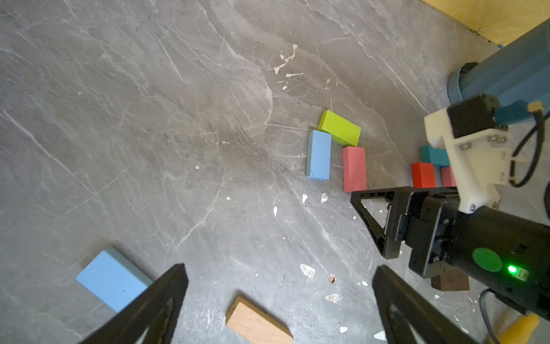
What vertical correction in the tool frame aligns the tool tip with the green block at pixel x=335, y=124? Tell me briefly.
=> Estimate: 0.014 metres up.
Robot, how far are your fingertips from the pink block at pixel x=354, y=153? Tell me briefly.
=> approx 0.222 metres
Is the tool tip left of the green block at pixel x=335, y=124? Return a boolean.
=> True
Please say whether the blue block at pixel x=111, y=277 lies to the right of the robot's hand. Return a boolean.
=> False
Along the approach direction, how far must the gripper still advance to reach the blue block at pixel x=111, y=277? Tell me briefly.
=> Roughly 0.053 metres.
What's the range from the camera to the green block at pixel x=335, y=124? Tell me briefly.
=> Its depth is about 0.274 metres.
